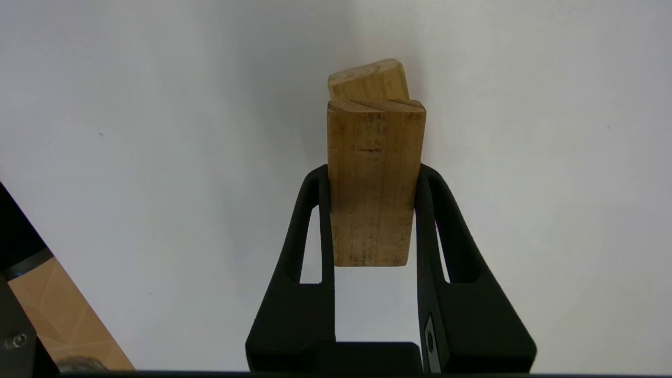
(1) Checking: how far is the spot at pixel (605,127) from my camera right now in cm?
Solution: 20.3
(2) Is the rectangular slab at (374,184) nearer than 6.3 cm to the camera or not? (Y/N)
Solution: N
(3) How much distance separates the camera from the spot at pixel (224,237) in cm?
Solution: 22.5
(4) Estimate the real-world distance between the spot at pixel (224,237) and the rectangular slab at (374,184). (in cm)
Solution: 13.5
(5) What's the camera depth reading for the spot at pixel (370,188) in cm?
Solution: 12.9
